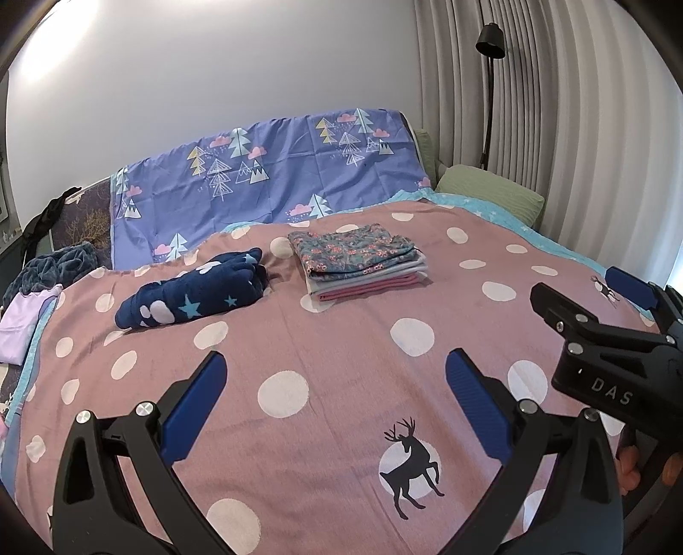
[request] Is it the rolled navy star-print garment seen at (194, 294) or point (410, 96) that's farther from the camera?
[reply] point (410, 96)
[request] distance from camera to point (530, 339) in cm? Roughly is fine.
[reply] about 31 cm
[request] What distance is point (214, 78) from the camera at in cm? Roughly is fine.
[reply] about 88 cm
[request] For point (396, 259) and point (552, 362), whose distance to the camera is larger?
[reply] point (396, 259)
[request] What's the range from the camera to point (407, 109) in cm? Roughly is fine.
[reply] about 130 cm
[request] Kindly provide the distance between point (407, 109) and the rolled navy star-print garment seen at (194, 294). Measure in cm. Roughly is fine.
[reply] about 151 cm
[request] the camera and point (184, 203) more than 42 cm apart? True or false?
[reply] true
